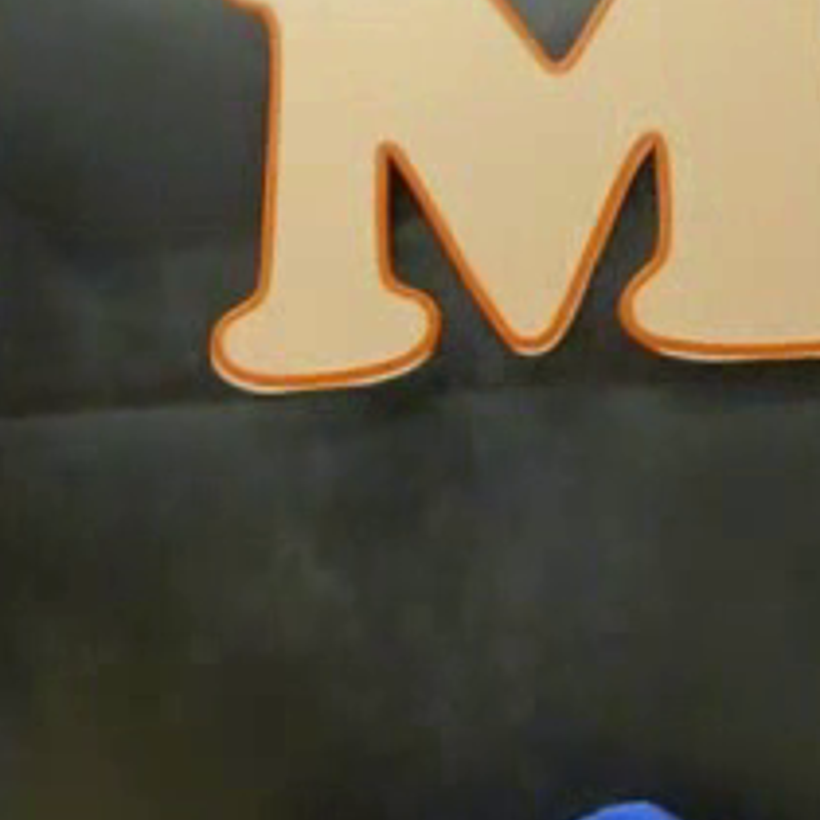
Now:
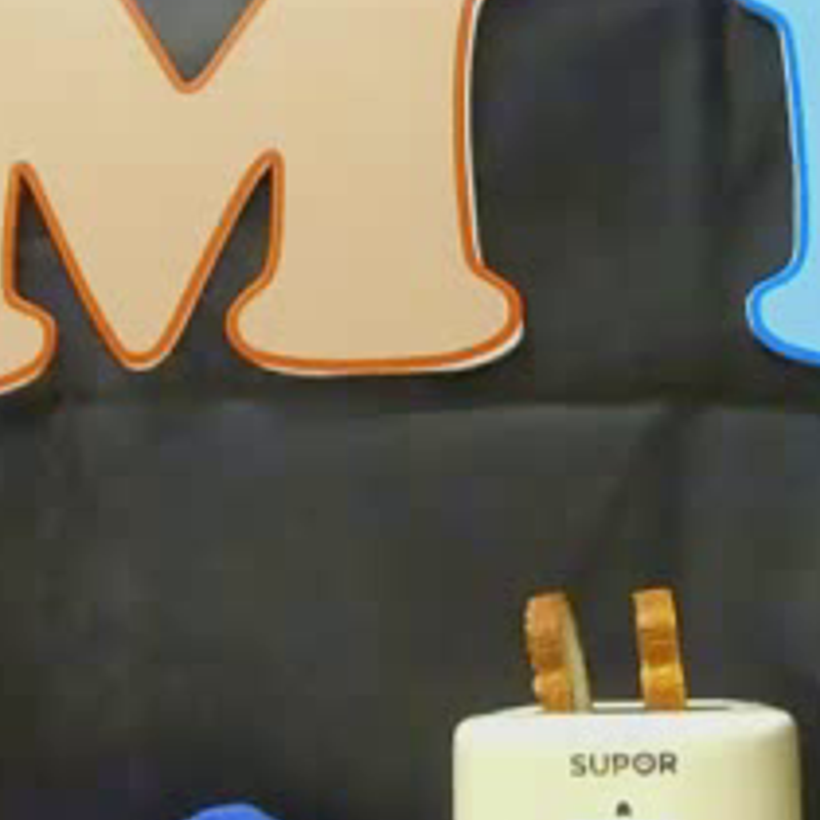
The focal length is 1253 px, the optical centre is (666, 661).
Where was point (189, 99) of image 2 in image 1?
[559, 79]
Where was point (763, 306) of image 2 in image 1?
out of view
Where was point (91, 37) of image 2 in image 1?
[446, 16]
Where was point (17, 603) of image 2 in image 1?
[404, 597]
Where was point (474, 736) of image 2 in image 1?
out of view
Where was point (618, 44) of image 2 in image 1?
out of view
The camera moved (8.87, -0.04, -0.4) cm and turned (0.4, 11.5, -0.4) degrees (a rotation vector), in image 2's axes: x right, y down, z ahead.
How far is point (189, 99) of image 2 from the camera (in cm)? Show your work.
Match in image 1: (559, 79)
Lens distortion: too large to triangulate
Depth: about 61.5 cm
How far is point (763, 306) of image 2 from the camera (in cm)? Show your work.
Match in image 1: out of view, so can't triangulate
Depth: about 67.1 cm
